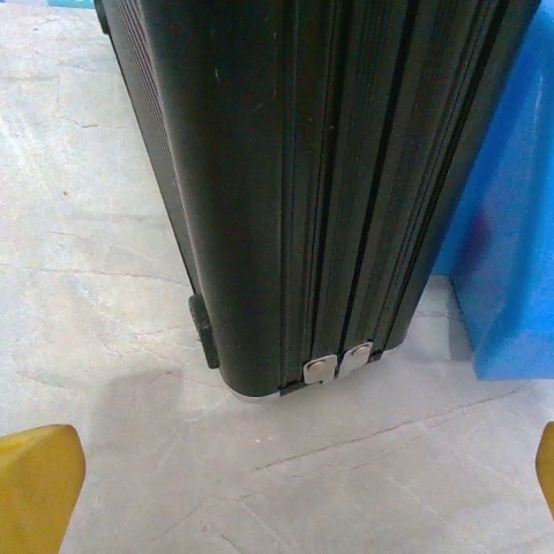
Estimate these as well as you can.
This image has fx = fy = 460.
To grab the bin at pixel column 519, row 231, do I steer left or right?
Right.
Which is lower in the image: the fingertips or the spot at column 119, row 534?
The spot at column 119, row 534.
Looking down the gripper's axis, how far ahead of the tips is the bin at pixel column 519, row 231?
About 47 mm.
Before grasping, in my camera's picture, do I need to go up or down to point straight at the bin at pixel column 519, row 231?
Up.
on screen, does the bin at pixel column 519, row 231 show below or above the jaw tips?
Above.
